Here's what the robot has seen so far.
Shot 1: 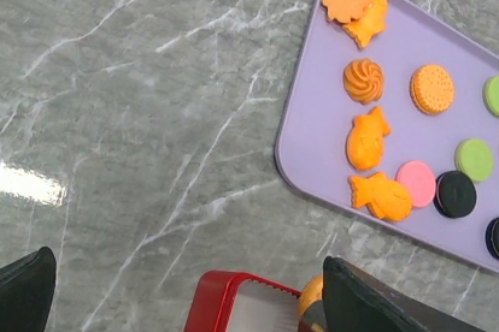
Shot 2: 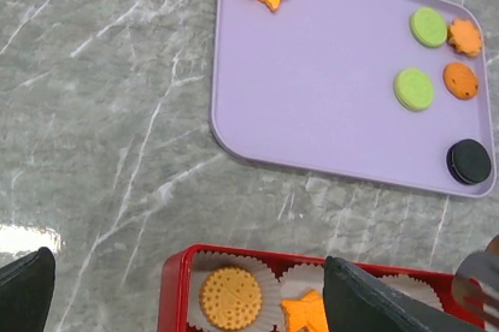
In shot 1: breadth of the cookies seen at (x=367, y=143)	3.3 centimeters.
